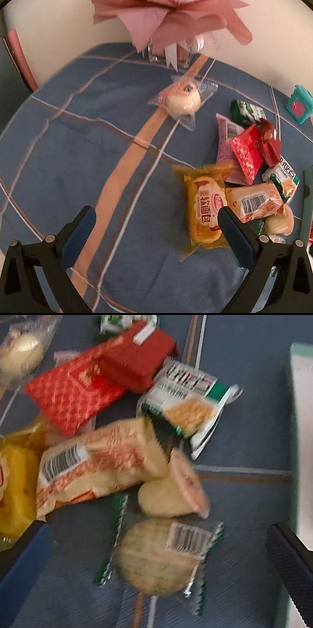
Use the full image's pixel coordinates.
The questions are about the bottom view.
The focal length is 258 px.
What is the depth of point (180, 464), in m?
0.161
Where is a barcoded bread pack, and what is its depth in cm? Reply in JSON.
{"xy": [98, 470], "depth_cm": 16.7}
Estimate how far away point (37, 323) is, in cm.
25.0
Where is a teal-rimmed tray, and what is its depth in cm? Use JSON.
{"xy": [299, 478], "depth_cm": 14.4}
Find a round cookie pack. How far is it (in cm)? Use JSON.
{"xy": [157, 558], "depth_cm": 14.7}
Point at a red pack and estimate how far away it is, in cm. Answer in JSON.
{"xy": [77, 386], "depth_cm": 19.6}
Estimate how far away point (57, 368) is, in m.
0.199
